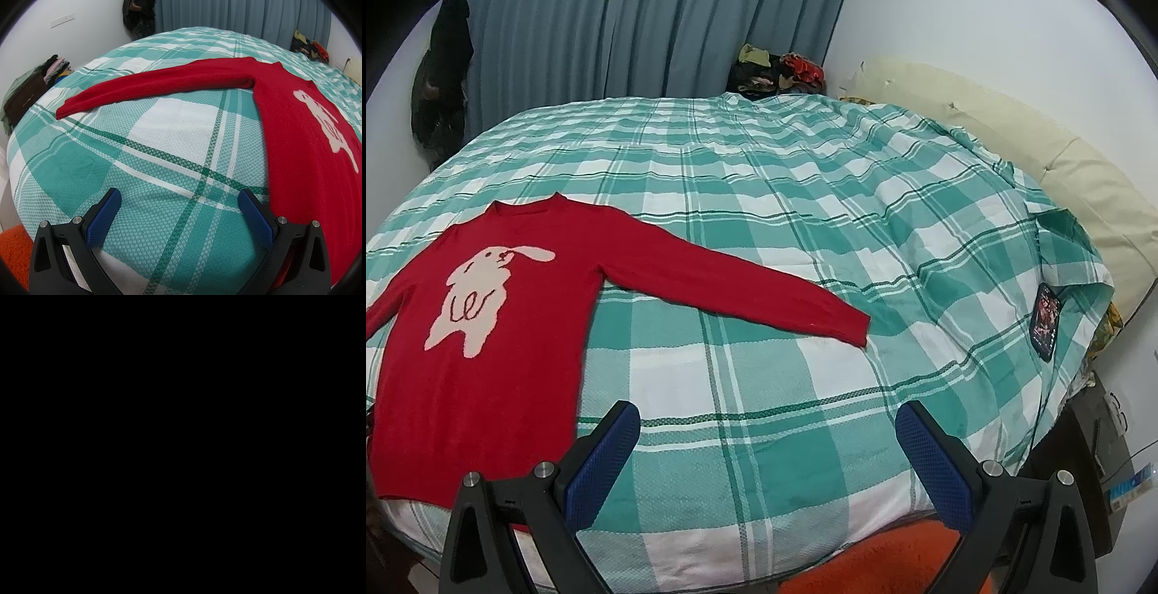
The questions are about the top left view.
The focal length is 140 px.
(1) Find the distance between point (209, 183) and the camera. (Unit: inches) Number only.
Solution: 4
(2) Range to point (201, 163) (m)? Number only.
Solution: 0.10
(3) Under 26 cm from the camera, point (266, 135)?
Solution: Yes
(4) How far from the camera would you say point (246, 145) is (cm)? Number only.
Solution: 11
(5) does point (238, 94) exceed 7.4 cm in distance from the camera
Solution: Yes
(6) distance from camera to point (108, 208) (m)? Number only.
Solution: 0.07
